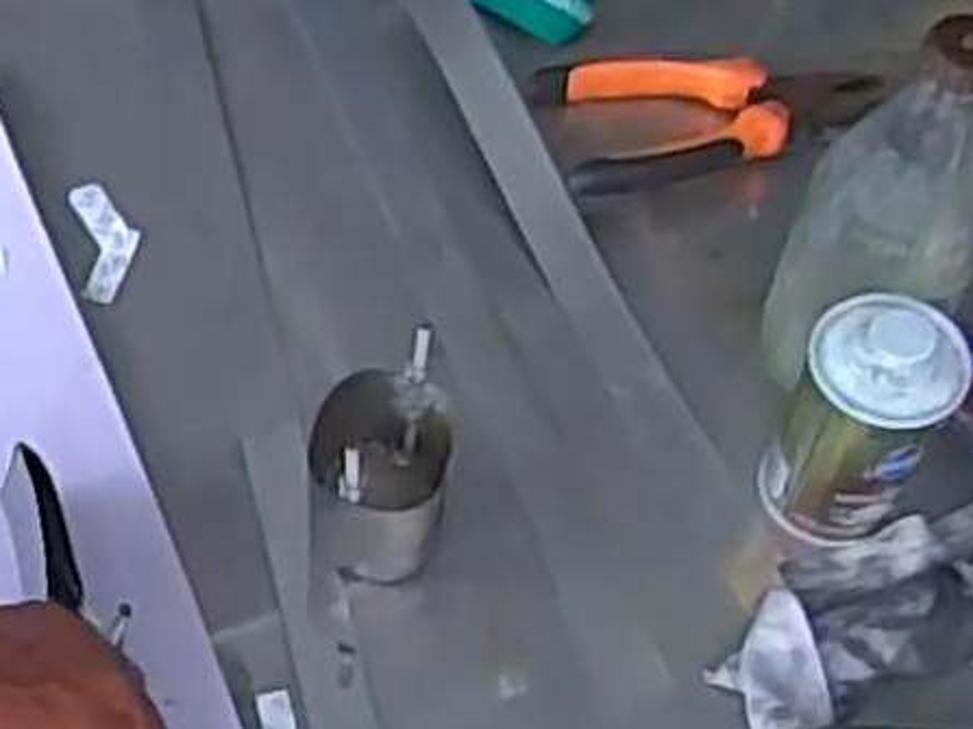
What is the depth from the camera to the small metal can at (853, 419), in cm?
58.4
